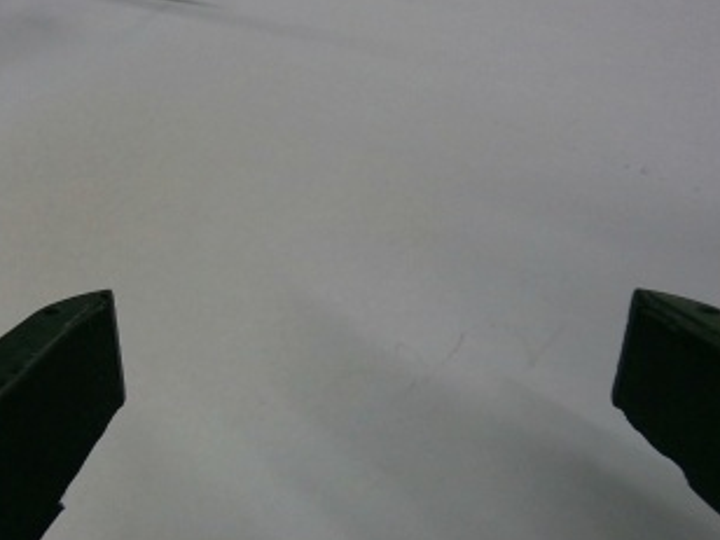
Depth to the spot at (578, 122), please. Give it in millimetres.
186 mm
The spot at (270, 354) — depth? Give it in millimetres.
151 mm
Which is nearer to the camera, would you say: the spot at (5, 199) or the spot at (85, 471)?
the spot at (85, 471)
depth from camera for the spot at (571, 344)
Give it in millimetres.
137 mm
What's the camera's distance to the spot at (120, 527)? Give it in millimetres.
128 mm
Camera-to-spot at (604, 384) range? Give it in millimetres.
130 mm
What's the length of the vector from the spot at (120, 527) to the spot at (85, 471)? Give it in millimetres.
21 mm
